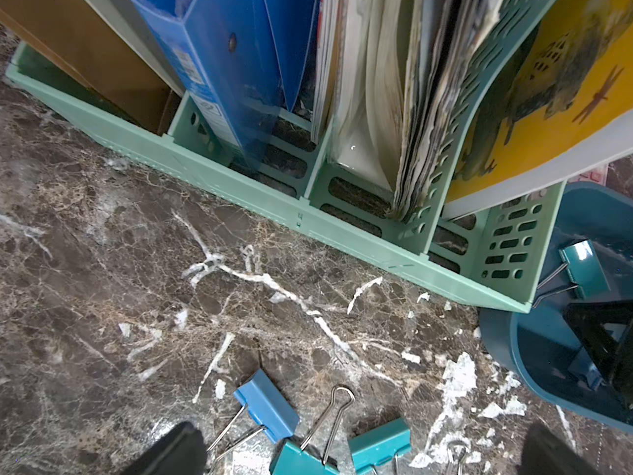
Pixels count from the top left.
Along the viewing direction, how far away is the spot at pixel (505, 99) in centimetres?
=> 22.8
Check which of the spot at pixel (237, 406) and the spot at pixel (631, 345) is farther from the camera.
=> spot at pixel (237, 406)
How far is the spot at pixel (237, 406) to the spot at pixel (496, 450) in centimetres?
=> 23.3
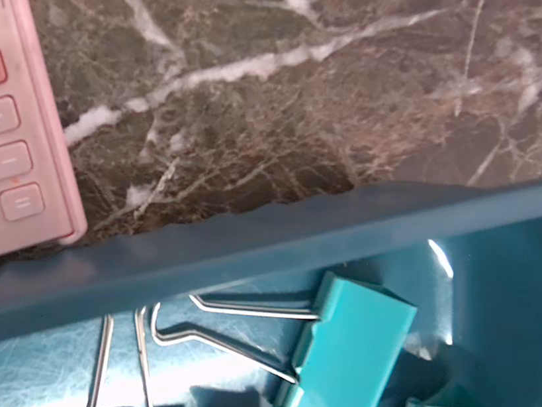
Along the viewing direction, how far away is the spot at pixel (291, 149) in centimetres?
=> 15.1
Check which of the spot at pixel (211, 80) and the spot at pixel (238, 388) is farther from the camera.
=> spot at pixel (238, 388)
How far is the spot at pixel (291, 149) to the spot at pixel (211, 80) in centimetres?
=> 3.4
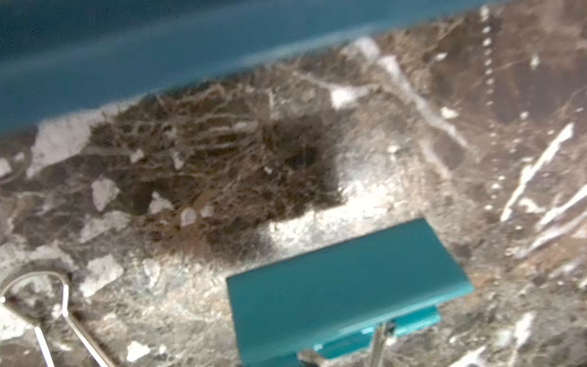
Along the viewing direction, how far away is the spot at pixel (495, 12) in centimetres?
=> 10.9
Check which of the spot at pixel (63, 318) and the held clip located at (342, 291) is farther from the camera.
=> spot at pixel (63, 318)
How far is the held clip located at (342, 291) to the spot at pixel (495, 12) in centimetres?
=> 8.7
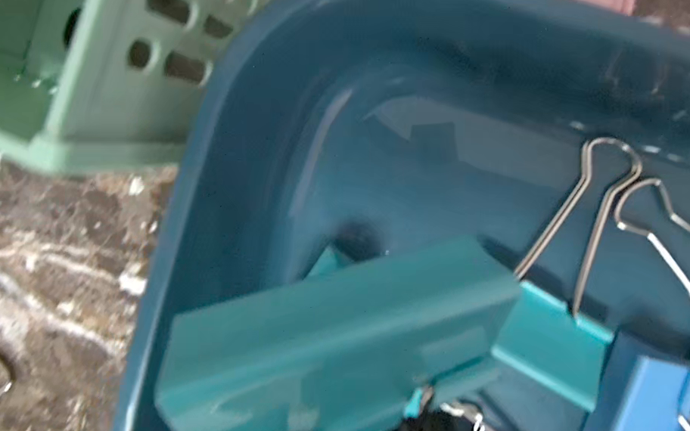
Along the viewing direction, how far away is the spot at pixel (325, 160) in centimetres?
=> 18.1
Check which of the dark blue storage box located at (397, 31) and the spot at pixel (35, 10) is farther from the camera.
=> spot at pixel (35, 10)
How far is the spot at pixel (325, 160) to the dark blue storage box located at (397, 31) in centimetres?
=> 5.4
